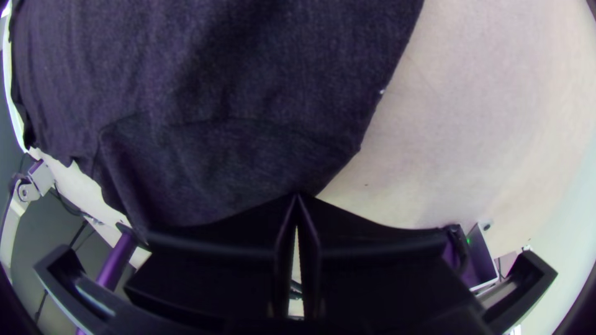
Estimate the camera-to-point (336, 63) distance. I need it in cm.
7.0 centimeters

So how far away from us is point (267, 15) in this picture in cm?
6.5 centimeters

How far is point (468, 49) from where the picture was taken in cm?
6.2 centimeters

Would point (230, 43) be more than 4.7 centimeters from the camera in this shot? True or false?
true

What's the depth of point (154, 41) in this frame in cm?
7.2 centimeters

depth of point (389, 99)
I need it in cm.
8.1 centimeters

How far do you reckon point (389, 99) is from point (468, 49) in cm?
4.5 centimeters

